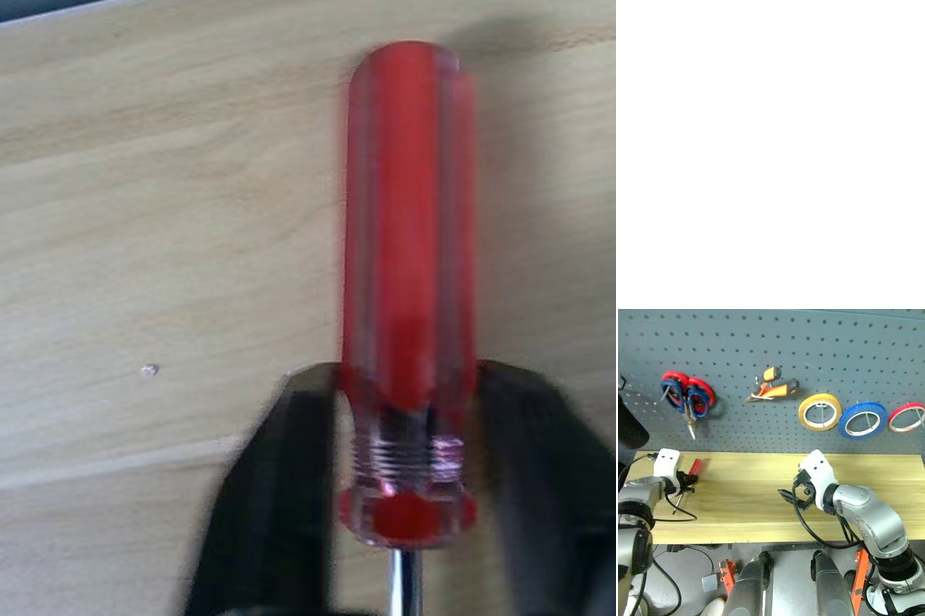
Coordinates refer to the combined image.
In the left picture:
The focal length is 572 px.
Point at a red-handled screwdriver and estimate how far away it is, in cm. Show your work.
Location: (404, 244)
Opposite edges: (344, 348), (472, 349)
Size in pixels = √((472 - 344)² + (349 - 348)²) = 128 px
Physical size ≈ 2.4 cm
Distance from the camera = focal length × physical size / size in pixels = 572 × 2.4 / 128 = 10.7 cm
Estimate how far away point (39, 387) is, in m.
0.127
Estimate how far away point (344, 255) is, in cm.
11.4
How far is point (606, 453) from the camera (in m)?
0.080
